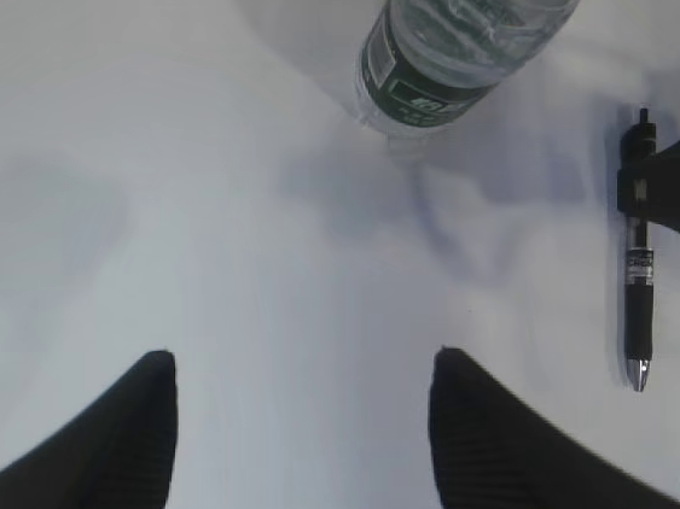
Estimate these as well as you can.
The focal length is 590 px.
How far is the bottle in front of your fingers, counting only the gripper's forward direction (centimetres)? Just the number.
10.3
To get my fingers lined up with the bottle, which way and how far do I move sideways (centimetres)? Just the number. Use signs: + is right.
+4.9
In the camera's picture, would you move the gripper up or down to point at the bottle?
up
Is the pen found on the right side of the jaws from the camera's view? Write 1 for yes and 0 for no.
1
